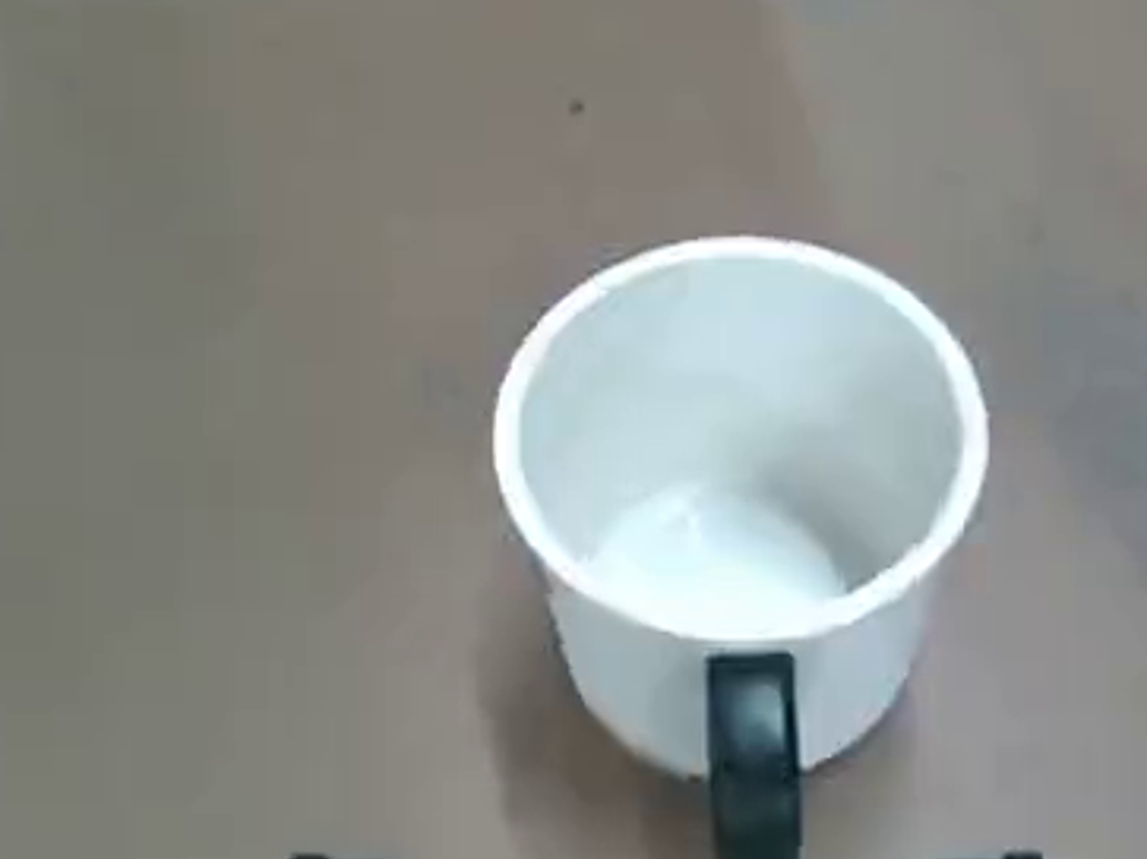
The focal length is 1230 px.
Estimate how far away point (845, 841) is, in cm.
27.9
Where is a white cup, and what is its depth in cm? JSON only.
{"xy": [744, 421], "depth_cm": 30.2}
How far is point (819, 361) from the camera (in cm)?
27.6
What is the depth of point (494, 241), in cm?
38.1
